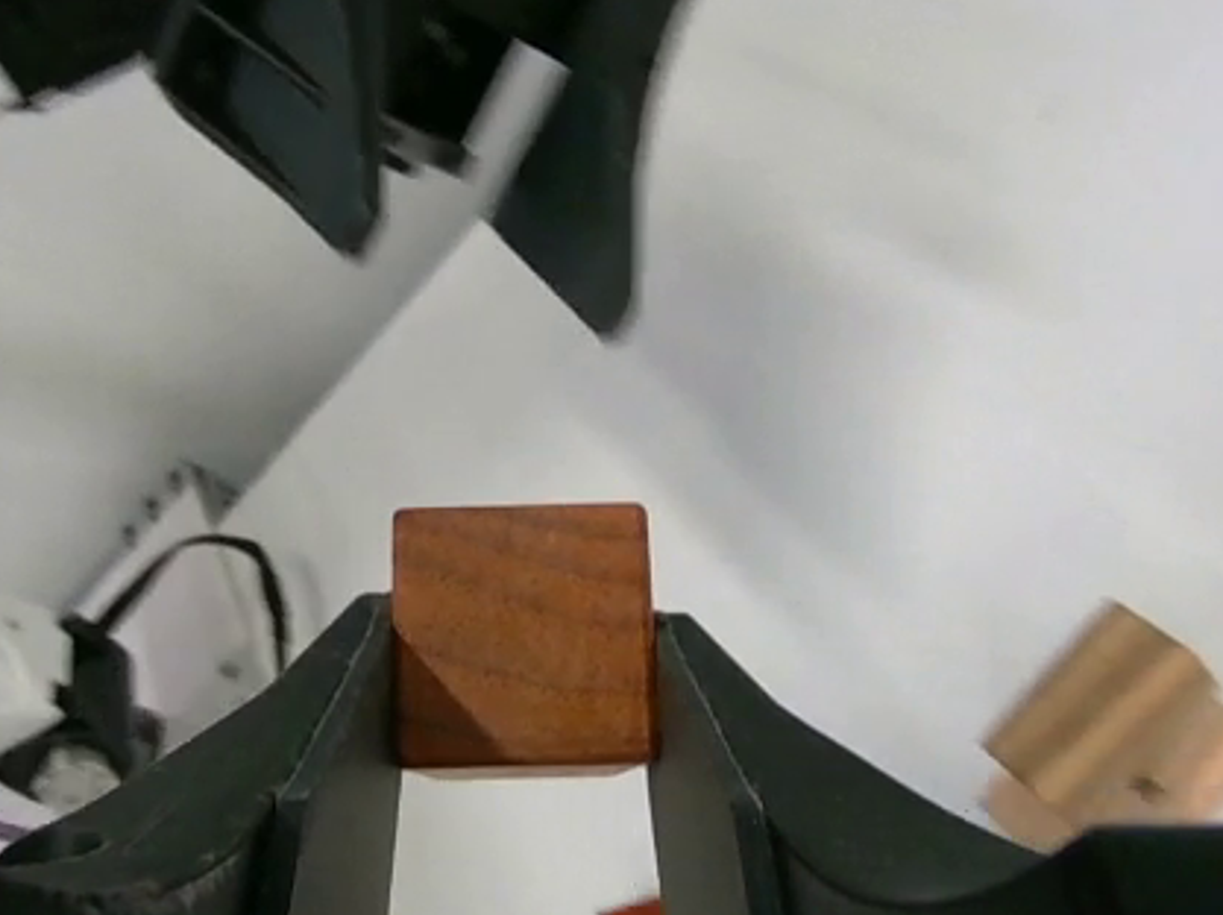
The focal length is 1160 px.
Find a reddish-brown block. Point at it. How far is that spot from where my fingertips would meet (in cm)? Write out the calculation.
Where the fingertips would meet: at (518, 642), depth ≈ 14.9 cm
Reddish-brown block: at (523, 605), depth ≈ 13.0 cm
Ahead = object depth - fingertip depth = 13.0 - 14.9 = -1.9 cm
Right of the fingertips ≈ 0.1 cm
Down from the fingertips ≈ -0.7 cm
Distance = sqrt(ahead^2 + right^2 + down^2) = sqrt((-1.9)^2 + 0.1^2 + (-0.7)^2) = 2.0 cm
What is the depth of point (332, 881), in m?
0.092
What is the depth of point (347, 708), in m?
0.106
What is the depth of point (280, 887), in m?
0.076
